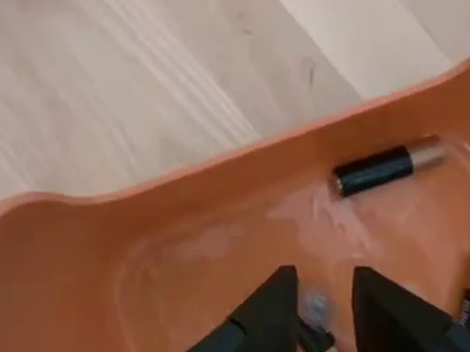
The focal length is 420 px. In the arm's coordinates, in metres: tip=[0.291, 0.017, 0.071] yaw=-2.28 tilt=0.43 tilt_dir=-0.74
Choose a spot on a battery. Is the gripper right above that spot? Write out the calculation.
Battery: pixel (319, 343)
Where the gripper would land: (308, 262)
Error right in the picture ~ 0.004 m
Error up in the picture ~ -0.032 m
Picture right, in the arm's axes = (cos(yaw), sin(yaw)) = (cos(-2.28), sin(-2.28)) = (-0.651, -0.759)
Picture up, in the arm's axes = (-sin(yaw), cos(yaw)) = (0.759, -0.651)
Move = error right * picture right + error up * picture up = 0.004 * (-0.651, -0.759) + (-0.032) * (0.759, -0.651) = (-0.027, 0.018) m
Target = tip + move = (0.291, 0.017) + (-0.027, 0.018) = (0.264, 0.035) m
Length of the move = sqrt((-0.027)**2 + 0.018**2) = 0.032 m
Lined up (within 0.02 m)? 0.032 >= 0.02, so no
